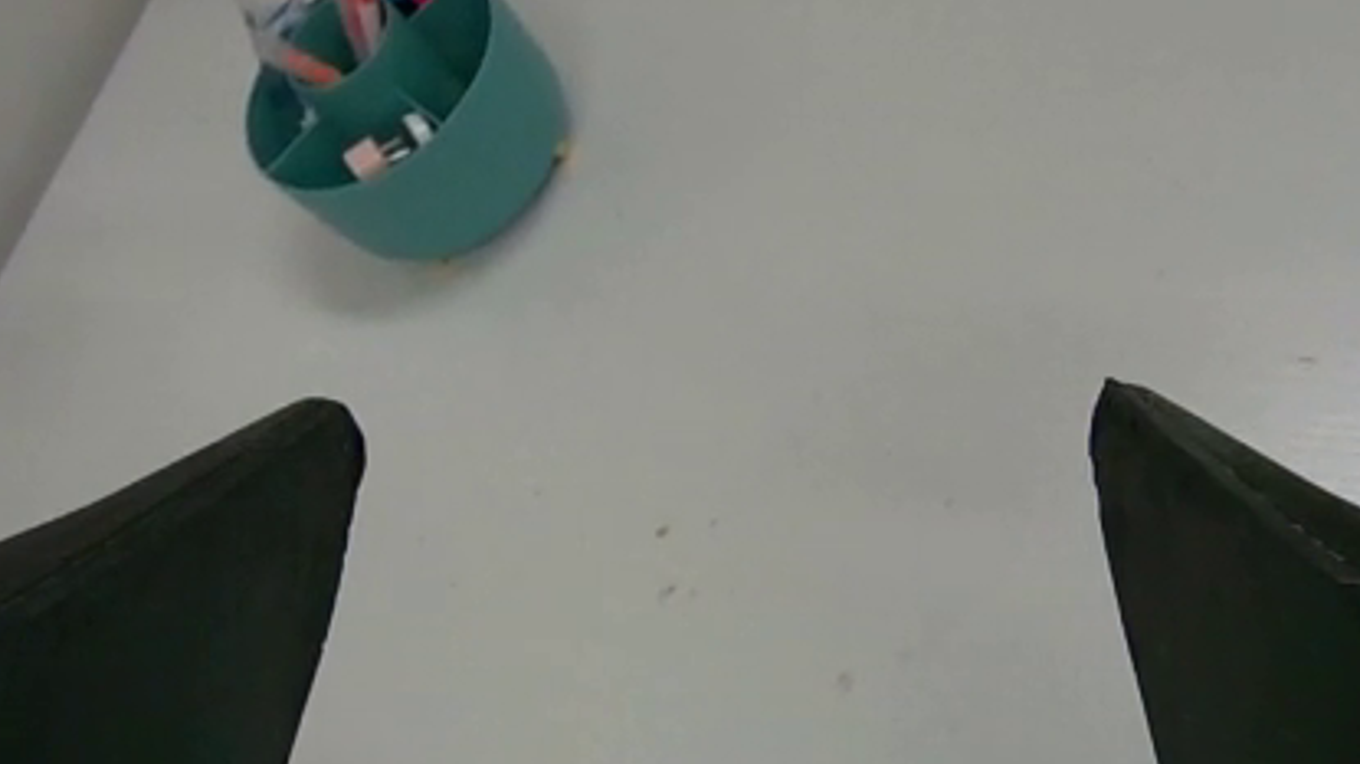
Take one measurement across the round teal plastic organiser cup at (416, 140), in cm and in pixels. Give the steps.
Physical span ≈ 10.5 cm
Edges: (372, 59), (474, 247)
Span in pixels = √((474 − 372)² + (247 − 59)²) = 214 px
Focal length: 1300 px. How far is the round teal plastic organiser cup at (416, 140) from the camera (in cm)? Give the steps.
Depth = focal length × physical span / span in pixels = 1300 × 10.5 / 214 = 63.8 cm
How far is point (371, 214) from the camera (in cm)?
62.2
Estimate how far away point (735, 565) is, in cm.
54.9
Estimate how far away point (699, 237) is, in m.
0.639
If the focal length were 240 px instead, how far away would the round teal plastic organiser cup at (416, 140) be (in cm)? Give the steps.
Depth = focal length × physical span / span in pixels = 240 × 10.5 / 214 = 11.8 cm
